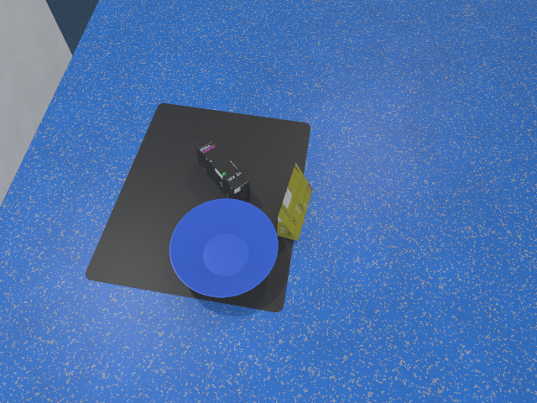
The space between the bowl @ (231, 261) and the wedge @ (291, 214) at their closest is 0.5 centimetres.
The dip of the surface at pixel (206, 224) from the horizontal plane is 38 deg.
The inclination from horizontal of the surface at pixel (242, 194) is 90 deg.
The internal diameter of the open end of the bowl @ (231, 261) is 11.4 centimetres.
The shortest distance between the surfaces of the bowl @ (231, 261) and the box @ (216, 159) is 0.4 centimetres.
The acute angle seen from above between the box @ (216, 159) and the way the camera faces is 39 deg.
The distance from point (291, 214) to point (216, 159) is 11.3 centimetres.
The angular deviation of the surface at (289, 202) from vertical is 29 deg.
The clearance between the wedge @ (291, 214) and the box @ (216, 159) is 4.5 centimetres.
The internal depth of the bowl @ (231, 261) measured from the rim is 2.5 centimetres.
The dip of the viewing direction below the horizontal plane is 59 deg.
